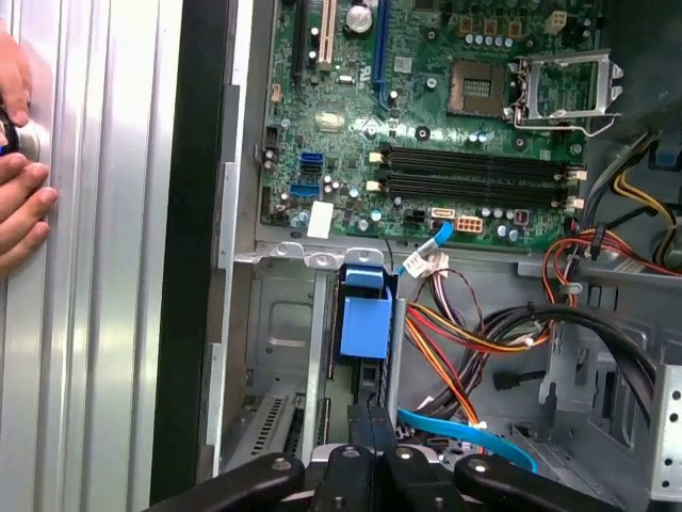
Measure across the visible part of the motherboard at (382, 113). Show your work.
Physical size ~ 23.9 cm
Opposite edges: (267, 105), (584, 127)
Size in the image = sqrt((584 - 267)**2 + (127 - 105)**2) = 318 px
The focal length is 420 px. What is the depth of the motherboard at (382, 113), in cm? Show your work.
Distance = focal length * physical size / size in the image = 420 * 23.9 / 318 = 31.6 cm
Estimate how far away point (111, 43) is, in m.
0.34
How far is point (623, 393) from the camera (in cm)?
31.8
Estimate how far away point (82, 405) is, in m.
0.35
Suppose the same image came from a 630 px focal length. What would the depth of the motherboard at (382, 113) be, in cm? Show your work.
Distance = focal length * physical size / size in the image = 630 * 23.9 / 318 = 47.3 cm
